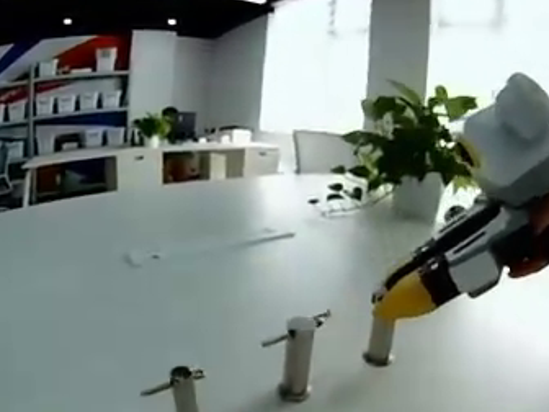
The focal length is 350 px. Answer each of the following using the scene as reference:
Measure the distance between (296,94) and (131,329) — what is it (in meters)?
4.070

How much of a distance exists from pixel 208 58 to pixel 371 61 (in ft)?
11.629

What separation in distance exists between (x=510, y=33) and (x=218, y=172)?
3105mm

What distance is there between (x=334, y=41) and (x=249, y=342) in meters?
3.835

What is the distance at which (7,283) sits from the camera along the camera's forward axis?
37.7 cm

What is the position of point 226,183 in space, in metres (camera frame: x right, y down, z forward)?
(-0.158, -0.075, 1.144)

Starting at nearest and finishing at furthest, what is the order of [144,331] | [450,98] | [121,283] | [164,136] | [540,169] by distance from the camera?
1. [540,169]
2. [144,331]
3. [121,283]
4. [450,98]
5. [164,136]

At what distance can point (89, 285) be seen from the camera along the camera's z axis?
15.46 inches

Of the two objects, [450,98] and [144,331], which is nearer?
[144,331]

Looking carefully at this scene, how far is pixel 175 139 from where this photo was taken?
3746 mm

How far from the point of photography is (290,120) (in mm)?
4213

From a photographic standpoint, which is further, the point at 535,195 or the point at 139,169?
the point at 139,169

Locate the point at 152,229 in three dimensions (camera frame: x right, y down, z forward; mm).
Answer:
(-227, 38, 623)

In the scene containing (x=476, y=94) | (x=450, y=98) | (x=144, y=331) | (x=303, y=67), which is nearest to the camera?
(x=144, y=331)

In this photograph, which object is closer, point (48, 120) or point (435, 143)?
point (435, 143)

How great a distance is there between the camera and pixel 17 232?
1.962 feet

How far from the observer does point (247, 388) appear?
241 millimetres

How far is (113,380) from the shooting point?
0.232m

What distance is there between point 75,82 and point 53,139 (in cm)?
92.7

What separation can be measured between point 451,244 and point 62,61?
5.856 m

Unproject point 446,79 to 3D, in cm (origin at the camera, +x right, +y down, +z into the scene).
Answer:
(138.5, -111.1, 248.9)

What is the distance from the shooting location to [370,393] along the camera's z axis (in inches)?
9.45

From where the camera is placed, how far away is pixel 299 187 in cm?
115.1
